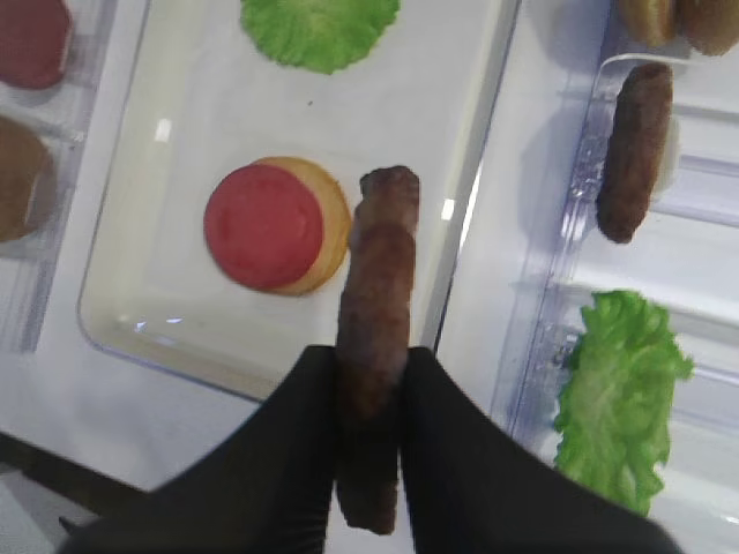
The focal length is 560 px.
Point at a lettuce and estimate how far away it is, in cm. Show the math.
Pixel: (316, 35)
Opposite edges: (252, 36), (379, 36)
Apparent size = 379 - 252 = 127 px
Actual size: about 9.2 cm
Distance from the camera = focal length * actual size / apparent size = 560 * 9.2 / 127 = 40.6 cm
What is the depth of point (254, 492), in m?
0.065
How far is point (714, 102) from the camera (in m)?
0.322
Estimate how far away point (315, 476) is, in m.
0.087
